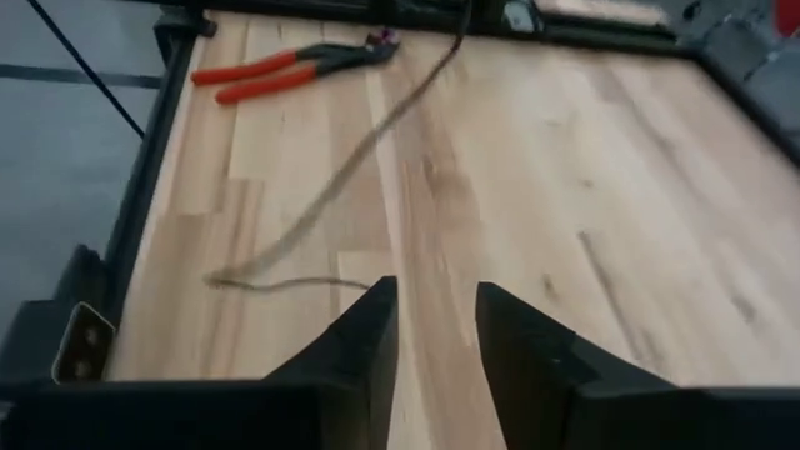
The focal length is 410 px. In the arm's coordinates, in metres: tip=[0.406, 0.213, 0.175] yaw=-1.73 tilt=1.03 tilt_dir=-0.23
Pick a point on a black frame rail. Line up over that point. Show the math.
Black frame rail: pixel (151, 155)
Where the gripper would land: (383, 435)
Offset right in the picture: about -0.204 m
Offset up in the picture: about 0.201 m
Picture right, in the arm's axes = (cos(yaw), sin(yaw)) = (cos(-1.73), sin(-1.73)) = (-0.159, -0.987)
Picture up, in the arm's axes = (-sin(yaw), cos(yaw)) = (0.987, -0.159)
Move = offset right * picture right + offset up * picture up = -0.204 * (-0.159, -0.987) + 0.201 * (0.987, -0.159) = (0.231, 0.169) m
New position = tip + move = (0.406, 0.213) + (0.231, 0.169) = (0.637, 0.382) m
Length of the move = sqrt(0.231^2 + 0.169^2) = 0.286 m
Lined up to begin with (within 0.02 m)? 0.286 >= 0.02, so no
